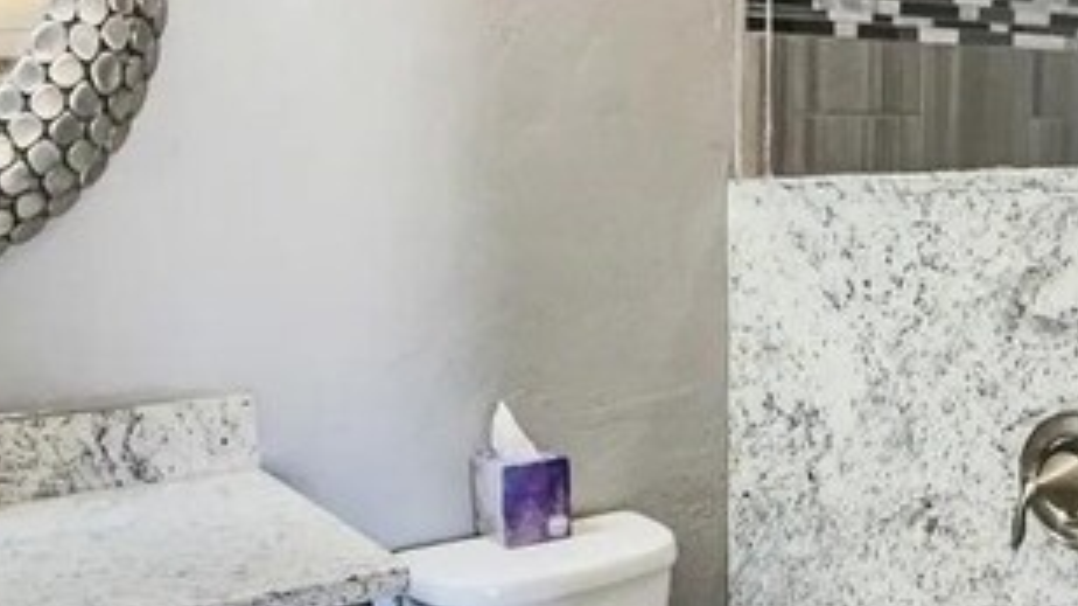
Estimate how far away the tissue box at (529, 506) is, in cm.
171.0
